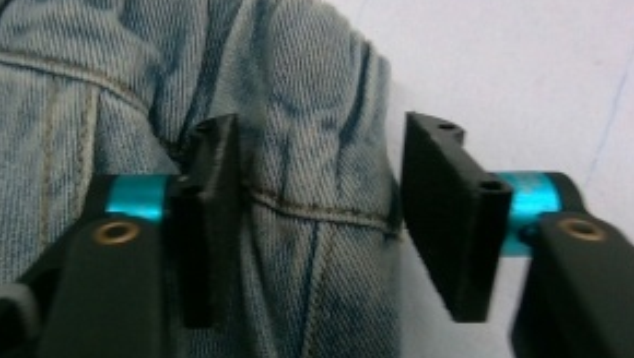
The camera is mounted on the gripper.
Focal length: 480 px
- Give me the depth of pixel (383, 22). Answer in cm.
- I'd say 14.2 cm.
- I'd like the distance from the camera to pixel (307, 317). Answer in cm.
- I'd estimate 10.1 cm.
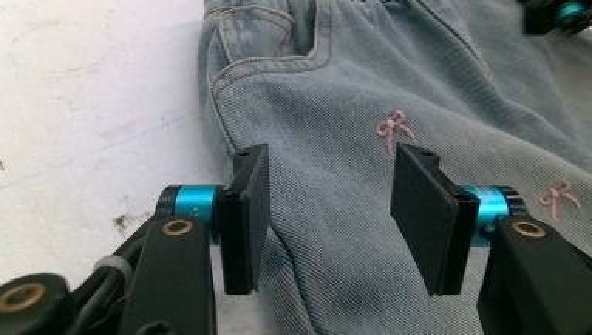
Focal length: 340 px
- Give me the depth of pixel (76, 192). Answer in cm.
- I'd say 13.4 cm.
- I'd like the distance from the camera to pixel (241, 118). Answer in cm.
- I'd estimate 15.1 cm.
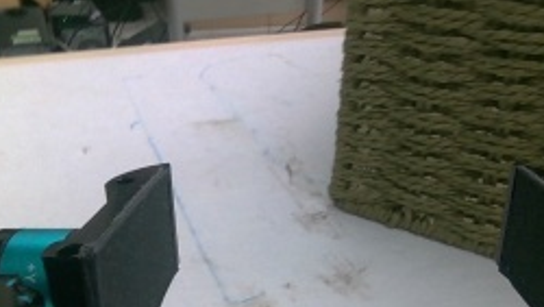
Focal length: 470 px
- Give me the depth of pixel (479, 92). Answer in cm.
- I'd say 17.0 cm.
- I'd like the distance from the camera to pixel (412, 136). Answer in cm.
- I'd estimate 18.8 cm.
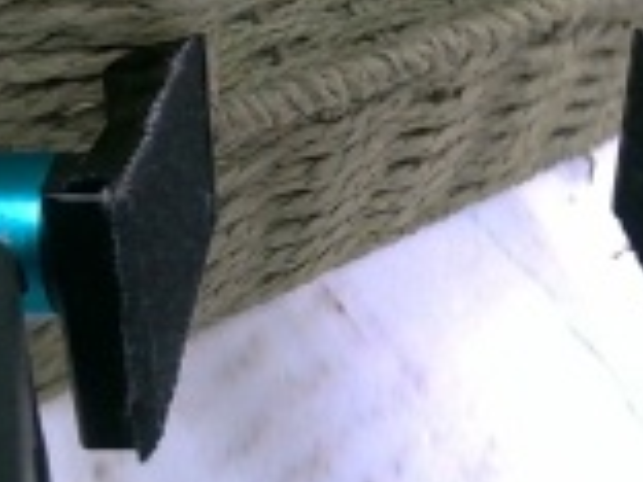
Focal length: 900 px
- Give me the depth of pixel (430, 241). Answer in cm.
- I'd say 19.8 cm.
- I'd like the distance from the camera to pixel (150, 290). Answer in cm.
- I'd estimate 8.4 cm.
